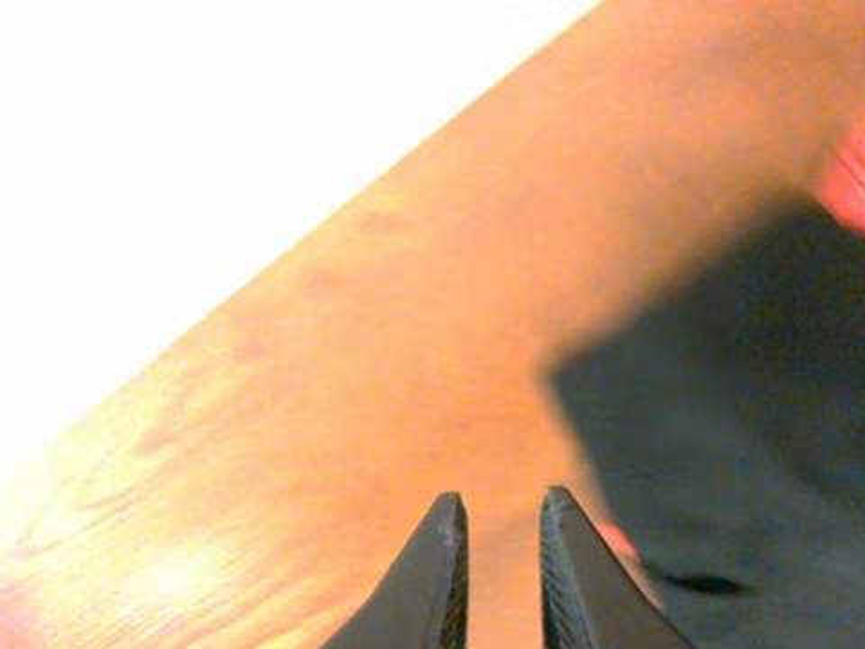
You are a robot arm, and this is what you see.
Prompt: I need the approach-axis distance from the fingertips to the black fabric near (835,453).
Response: 6.2 in

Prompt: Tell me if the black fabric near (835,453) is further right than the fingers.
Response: yes

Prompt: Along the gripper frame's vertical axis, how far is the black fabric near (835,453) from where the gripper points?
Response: down by 4.0 in

